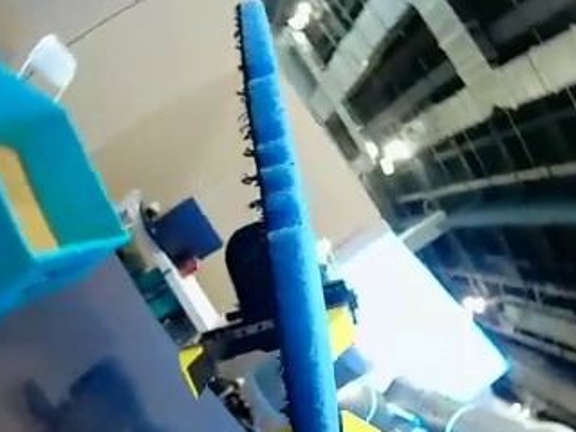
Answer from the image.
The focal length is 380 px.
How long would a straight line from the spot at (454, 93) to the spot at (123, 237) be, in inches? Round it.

about 205 in

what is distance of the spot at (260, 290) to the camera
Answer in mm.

about 320 mm

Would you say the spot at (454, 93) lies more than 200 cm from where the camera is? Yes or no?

yes

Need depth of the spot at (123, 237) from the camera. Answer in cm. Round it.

about 63 cm

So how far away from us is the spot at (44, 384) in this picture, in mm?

about 378 mm

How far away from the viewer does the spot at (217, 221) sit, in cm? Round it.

about 243 cm

